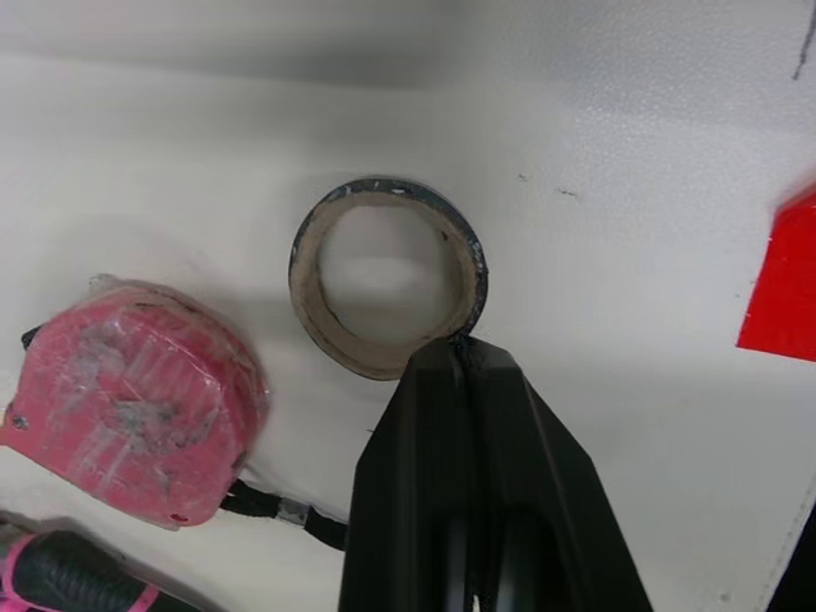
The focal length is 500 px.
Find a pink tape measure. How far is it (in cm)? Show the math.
Position in the image: (129, 402)
Endpoints: (33, 338), (244, 454)
Span in the image = √((244 − 33)² + (454 − 338)²) = 241 px
Physical span ≈ 5.3 cm
Distance = focal length × physical span / span in the image = 500 × 5.3 / 241 = 11.0 cm
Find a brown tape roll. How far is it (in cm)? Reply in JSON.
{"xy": [386, 274], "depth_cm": 10.4}
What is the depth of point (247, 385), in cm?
11.3
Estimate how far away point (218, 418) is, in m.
0.109
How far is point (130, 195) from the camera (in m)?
0.105
